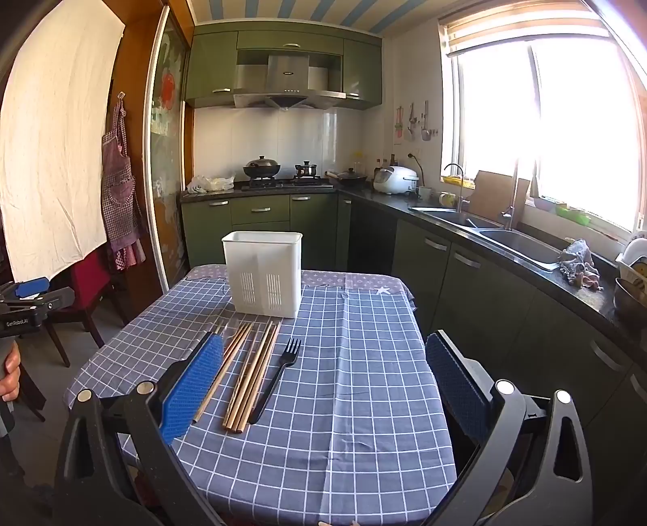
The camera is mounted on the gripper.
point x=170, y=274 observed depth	1452mm
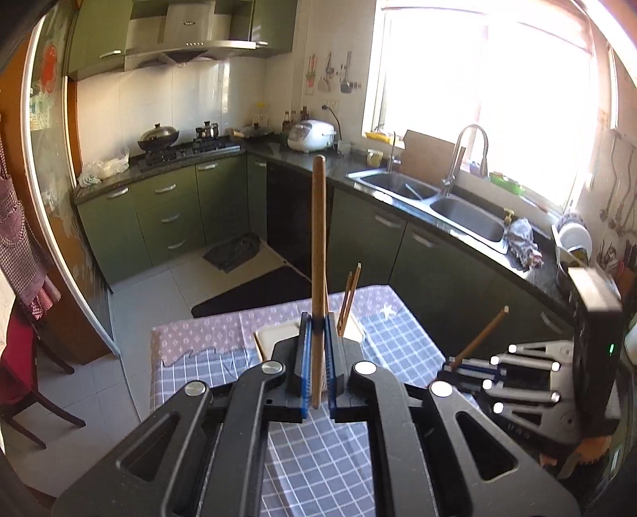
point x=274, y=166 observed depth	1426mm
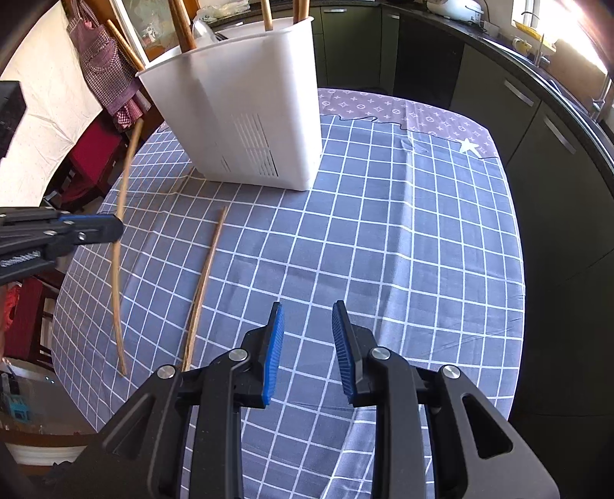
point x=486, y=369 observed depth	137mm
